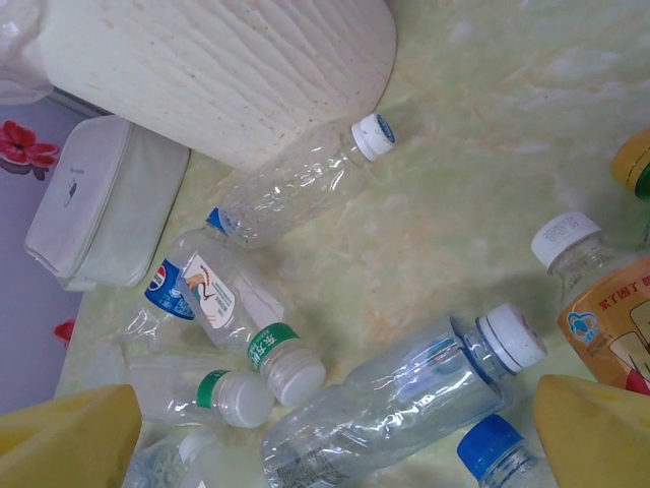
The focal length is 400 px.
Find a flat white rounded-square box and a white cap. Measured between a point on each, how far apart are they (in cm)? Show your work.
Flat white rounded-square box: pixel (102, 203), depth ≈ 47.5 cm
White cap: pixel (511, 337), depth ≈ 18.9 cm
Gap across the image ≈ 37.4 cm
Depth gap = 47.5 − 18.9 = 28.6 cm
Distance = √(gap across the image² + depth gap²) = √(37.4² + 28.6²) = 47.1 cm
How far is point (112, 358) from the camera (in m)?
0.50
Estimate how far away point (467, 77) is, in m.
0.30
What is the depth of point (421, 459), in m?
0.24
